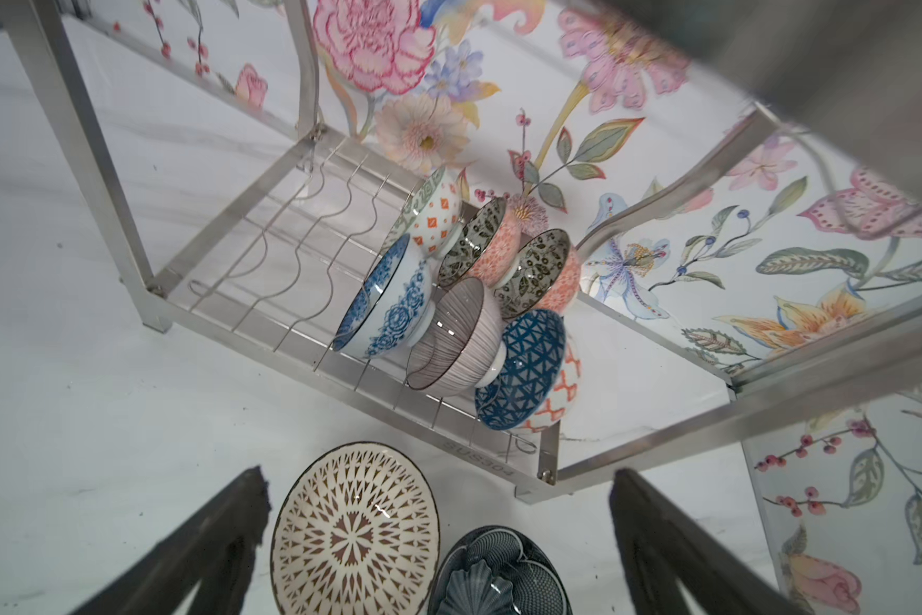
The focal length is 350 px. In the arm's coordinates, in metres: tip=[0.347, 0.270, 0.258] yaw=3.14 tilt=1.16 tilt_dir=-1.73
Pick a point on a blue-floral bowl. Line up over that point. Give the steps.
Blue-floral bowl: pixel (387, 318)
Going straight down, the gripper lands at: (331, 551)
Gap right in the image: about 0.008 m
Gap up in the image: about 0.131 m
Image right, in the arm's axes = (cos(yaw), sin(yaw)) = (cos(3.14), sin(3.14)) = (-1.000, 0.002)
Image up, in the arm's axes = (-sin(yaw), cos(yaw)) = (-0.002, -1.000)
Move = gap right * image right + gap up * image up = 0.008 * (-1.000, 0.002) + 0.131 * (-0.002, -1.000) = (-0.008, -0.131) m
Goal = tip + move = (0.347, 0.270) + (-0.008, -0.131) = (0.339, 0.139) m
Length of the move = sqrt((-0.008)^2 + (-0.131)^2) = 0.131 m
Already lined up (within 0.02 m)? 0.131 >= 0.02, so no
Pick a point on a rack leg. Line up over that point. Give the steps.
Rack leg: pixel (72, 102)
Going straight down, the gripper lands at: (331, 551)
Gap right in the image: about -0.168 m
Gap up in the image: about 0.151 m
Image right, in the arm's axes = (cos(yaw), sin(yaw)) = (cos(3.14), sin(3.14)) = (-1.000, 0.002)
Image up, in the arm's axes = (-sin(yaw), cos(yaw)) = (-0.002, -1.000)
Move = gap right * image right + gap up * image up = -0.168 * (-1.000, 0.002) + 0.151 * (-0.002, -1.000) = (0.168, -0.151) m
Goal = tip + move = (0.347, 0.270) + (0.168, -0.151) = (0.515, 0.119) m
Length of the move = sqrt(0.168^2 + (-0.151)^2) = 0.226 m
Already lined up (within 0.02 m)? 0.226 >= 0.02, so no
